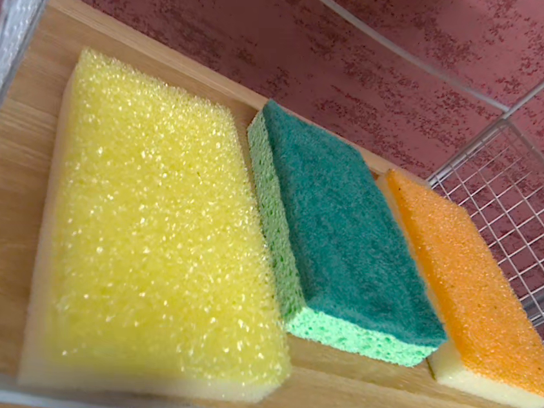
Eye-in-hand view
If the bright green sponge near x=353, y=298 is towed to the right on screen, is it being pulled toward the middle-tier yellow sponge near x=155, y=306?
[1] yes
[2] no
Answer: 2
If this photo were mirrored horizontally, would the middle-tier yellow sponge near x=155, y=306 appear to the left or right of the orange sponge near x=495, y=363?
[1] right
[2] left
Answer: 1
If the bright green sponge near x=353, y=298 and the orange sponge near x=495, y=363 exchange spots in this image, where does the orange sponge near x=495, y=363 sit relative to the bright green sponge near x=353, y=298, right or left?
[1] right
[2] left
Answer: 2
